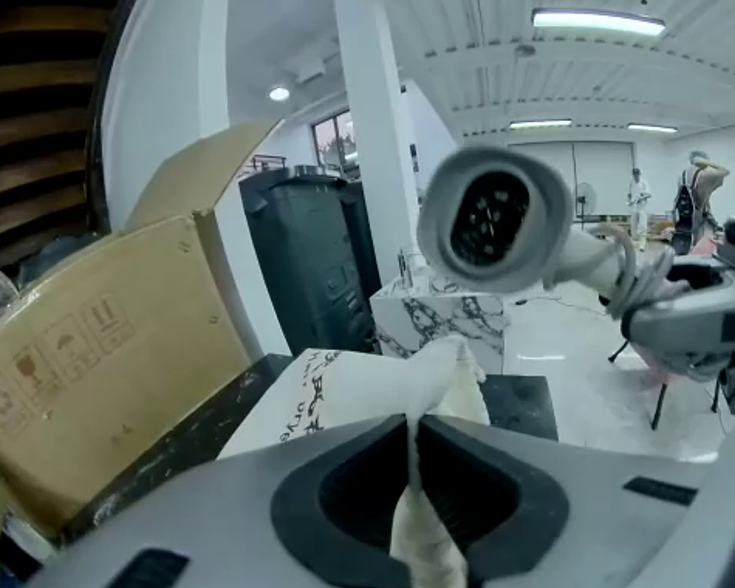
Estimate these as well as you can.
Q1. Which is the far one, pixel column 364, row 126 or pixel column 401, row 265?
A1. Pixel column 364, row 126.

Q2. What is the depth value of pixel column 542, row 307 (cm)?
A2. Approx. 195.0 centimeters.

Q3. Where along the depth axis is pixel column 608, row 386, counting from the camera (cm)?
A3. Approx. 87.9 centimeters.

Q4. Where along the depth axis is pixel column 279, row 191, counting from the camera (cm)?
A4. Approx. 81.6 centimeters.

Q5. checking depth order, pixel column 263, row 129 or pixel column 322, row 338 nearer the camera?
A5. Pixel column 263, row 129.

Q6. Judging from the image, how far is pixel column 401, row 265 from pixel column 608, row 386 (cm)?
A6. Approx. 142.8 centimeters.

Q7. Judging from the image, how far is pixel column 279, row 191 from pixel column 263, row 129 (cm)?
A7. Approx. 46.1 centimeters.

